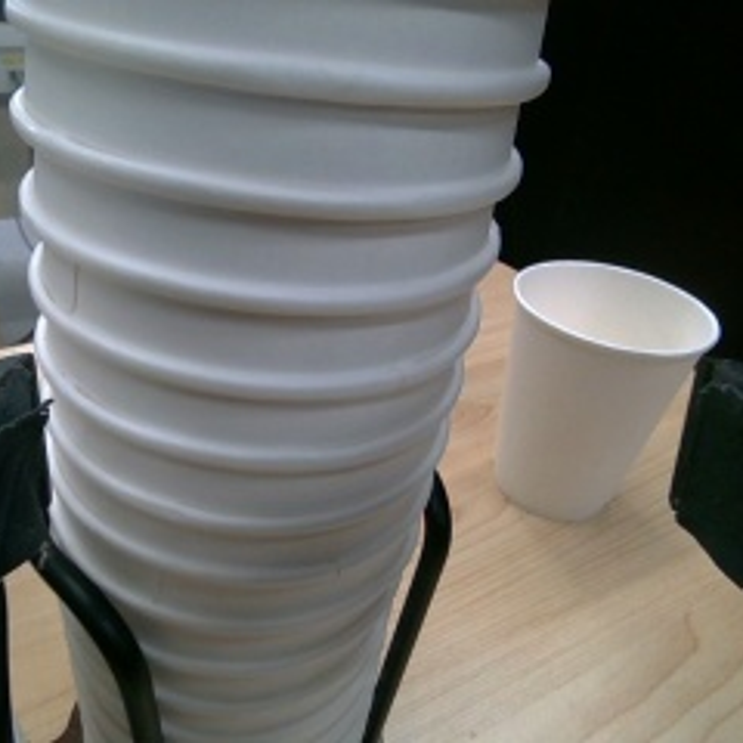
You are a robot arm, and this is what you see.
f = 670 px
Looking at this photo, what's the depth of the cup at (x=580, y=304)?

0.342 m

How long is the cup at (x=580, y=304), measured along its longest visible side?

0.126 m

